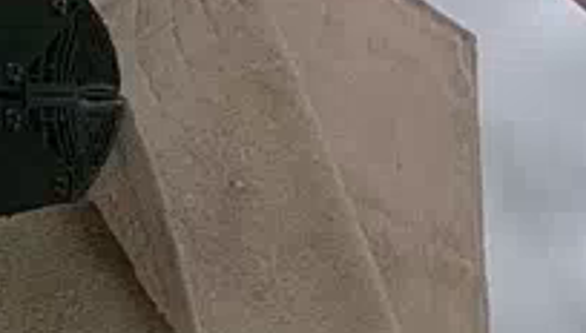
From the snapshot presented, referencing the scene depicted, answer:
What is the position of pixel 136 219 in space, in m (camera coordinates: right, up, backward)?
(-0.064, -0.021, -0.266)

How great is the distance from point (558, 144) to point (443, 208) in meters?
0.198

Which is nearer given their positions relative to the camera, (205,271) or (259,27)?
(205,271)

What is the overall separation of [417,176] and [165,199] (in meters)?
0.182

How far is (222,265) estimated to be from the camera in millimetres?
285

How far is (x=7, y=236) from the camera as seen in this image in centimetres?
23.7

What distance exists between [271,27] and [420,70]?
0.470 ft

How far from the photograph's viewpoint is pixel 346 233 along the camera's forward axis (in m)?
0.321

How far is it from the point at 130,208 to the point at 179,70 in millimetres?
75

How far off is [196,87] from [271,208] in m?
0.069

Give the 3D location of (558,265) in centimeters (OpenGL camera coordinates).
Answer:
(20.0, -7.4, -46.7)

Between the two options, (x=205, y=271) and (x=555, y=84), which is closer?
(x=205, y=271)

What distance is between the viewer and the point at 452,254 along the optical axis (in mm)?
392

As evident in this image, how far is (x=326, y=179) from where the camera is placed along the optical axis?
32.6 cm

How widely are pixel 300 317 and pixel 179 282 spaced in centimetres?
6.1

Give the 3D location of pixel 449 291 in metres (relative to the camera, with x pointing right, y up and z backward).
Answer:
(0.094, -0.074, -0.377)

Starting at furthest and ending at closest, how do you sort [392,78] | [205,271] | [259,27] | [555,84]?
[555,84], [392,78], [259,27], [205,271]

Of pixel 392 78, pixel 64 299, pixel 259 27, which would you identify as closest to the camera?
pixel 64 299

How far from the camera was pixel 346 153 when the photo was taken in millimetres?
364

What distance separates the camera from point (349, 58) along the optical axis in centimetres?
39.8

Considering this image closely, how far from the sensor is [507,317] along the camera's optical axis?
1.336ft

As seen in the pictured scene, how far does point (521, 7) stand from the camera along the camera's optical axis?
0.596m

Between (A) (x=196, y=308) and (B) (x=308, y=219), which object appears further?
(B) (x=308, y=219)
